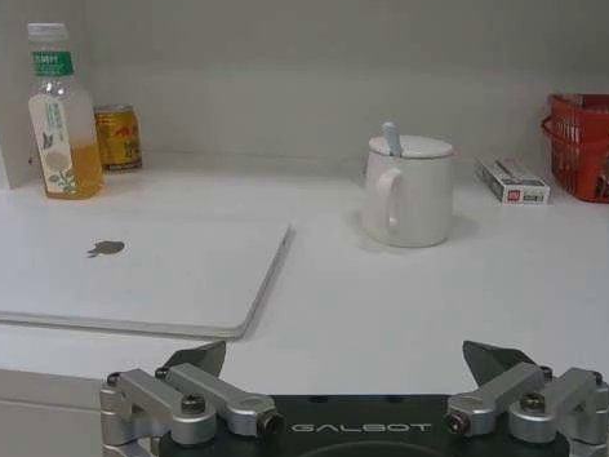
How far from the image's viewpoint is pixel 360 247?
0.501m

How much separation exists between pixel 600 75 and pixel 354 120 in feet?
1.188

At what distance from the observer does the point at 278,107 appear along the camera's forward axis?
80.8cm

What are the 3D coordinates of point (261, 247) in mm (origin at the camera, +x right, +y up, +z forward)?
(-39, -17, 471)

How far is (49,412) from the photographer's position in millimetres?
334

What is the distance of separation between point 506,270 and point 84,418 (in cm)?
36.0

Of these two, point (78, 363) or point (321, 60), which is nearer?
point (78, 363)

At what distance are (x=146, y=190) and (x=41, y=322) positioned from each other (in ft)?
1.052

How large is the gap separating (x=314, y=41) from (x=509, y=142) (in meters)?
0.335

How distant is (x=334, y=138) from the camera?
812mm

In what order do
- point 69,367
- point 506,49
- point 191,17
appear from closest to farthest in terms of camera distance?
point 69,367, point 506,49, point 191,17

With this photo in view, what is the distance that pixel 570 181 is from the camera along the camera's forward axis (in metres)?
0.653

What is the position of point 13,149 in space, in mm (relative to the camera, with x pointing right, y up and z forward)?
(-378, 103, 669)

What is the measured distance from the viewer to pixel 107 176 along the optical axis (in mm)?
726

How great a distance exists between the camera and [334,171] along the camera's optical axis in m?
0.753

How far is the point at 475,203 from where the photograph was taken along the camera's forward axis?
627 millimetres

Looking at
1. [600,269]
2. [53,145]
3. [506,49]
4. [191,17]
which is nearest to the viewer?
[600,269]

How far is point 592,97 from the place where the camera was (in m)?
0.720

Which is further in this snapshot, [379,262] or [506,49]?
[506,49]

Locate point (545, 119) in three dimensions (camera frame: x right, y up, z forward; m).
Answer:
(0.347, 0.157, 0.720)

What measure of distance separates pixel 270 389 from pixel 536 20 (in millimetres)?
658

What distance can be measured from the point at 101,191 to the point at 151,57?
26.6 centimetres

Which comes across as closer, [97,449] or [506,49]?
[97,449]
